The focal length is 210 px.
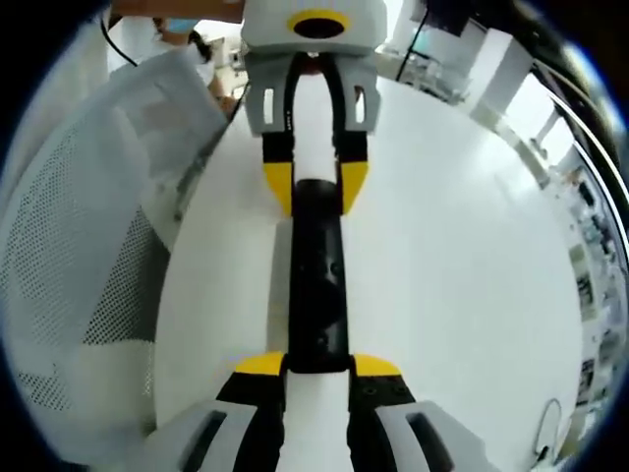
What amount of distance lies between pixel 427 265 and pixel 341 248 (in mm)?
123

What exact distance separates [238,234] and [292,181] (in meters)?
0.08

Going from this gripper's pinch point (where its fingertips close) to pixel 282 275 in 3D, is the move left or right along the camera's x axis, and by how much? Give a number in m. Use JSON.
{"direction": "left", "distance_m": 0.040}

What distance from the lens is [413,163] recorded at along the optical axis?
0.28 metres

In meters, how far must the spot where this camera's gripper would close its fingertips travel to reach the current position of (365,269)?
0.08

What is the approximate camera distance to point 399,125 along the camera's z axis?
332 mm

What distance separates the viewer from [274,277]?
0.585 ft

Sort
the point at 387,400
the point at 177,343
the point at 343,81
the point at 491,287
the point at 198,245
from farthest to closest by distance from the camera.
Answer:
the point at 491,287 > the point at 198,245 > the point at 177,343 > the point at 343,81 > the point at 387,400

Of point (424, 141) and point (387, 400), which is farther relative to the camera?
point (424, 141)

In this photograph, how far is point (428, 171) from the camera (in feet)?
0.92

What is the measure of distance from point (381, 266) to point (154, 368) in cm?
24.1

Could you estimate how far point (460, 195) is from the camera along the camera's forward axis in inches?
10.81

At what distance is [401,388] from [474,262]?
0.24 meters

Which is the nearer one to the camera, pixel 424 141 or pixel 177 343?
pixel 177 343

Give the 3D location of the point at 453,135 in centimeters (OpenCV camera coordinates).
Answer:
(35.1, -29.0, 38.2)

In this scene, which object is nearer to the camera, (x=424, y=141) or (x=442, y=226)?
(x=442, y=226)

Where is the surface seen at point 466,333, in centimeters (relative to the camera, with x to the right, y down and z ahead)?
(17.5, 9.8, 18.0)

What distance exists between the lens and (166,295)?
0.501 ft

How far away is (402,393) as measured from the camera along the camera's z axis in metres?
0.06

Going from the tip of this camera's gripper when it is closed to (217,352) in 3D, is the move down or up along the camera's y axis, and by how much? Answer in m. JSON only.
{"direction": "down", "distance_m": 0.030}

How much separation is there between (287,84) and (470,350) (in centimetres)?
31.4

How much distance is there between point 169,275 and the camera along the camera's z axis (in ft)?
0.53

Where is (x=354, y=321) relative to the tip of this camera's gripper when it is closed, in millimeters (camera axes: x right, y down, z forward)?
(23, 7, 45)

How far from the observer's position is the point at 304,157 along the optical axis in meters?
0.25

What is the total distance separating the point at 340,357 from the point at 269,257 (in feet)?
0.35

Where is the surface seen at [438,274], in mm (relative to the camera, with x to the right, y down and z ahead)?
(140, 29, 205)

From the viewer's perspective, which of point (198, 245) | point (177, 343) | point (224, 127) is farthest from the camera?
point (224, 127)
